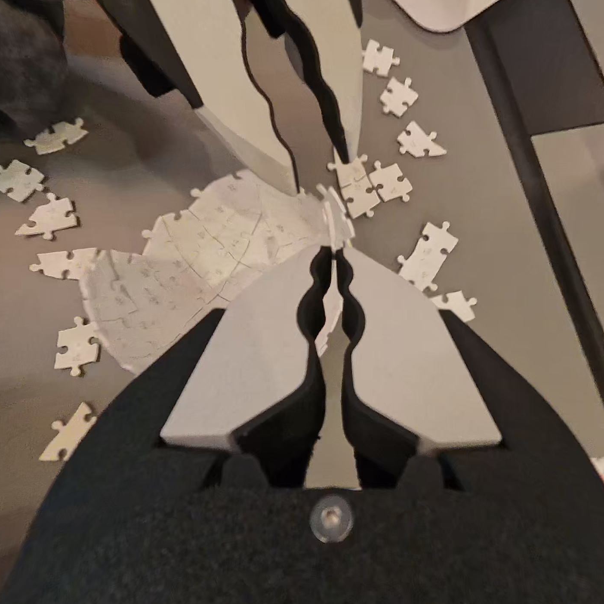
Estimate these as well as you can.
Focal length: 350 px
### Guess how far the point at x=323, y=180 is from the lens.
~0.277 metres.

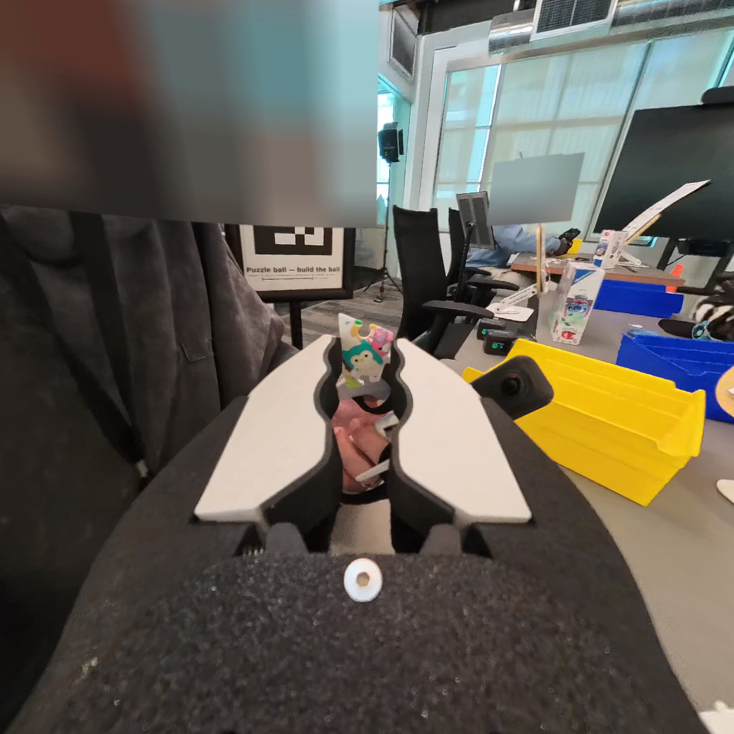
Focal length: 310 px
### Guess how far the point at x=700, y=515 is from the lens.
~0.387 metres.

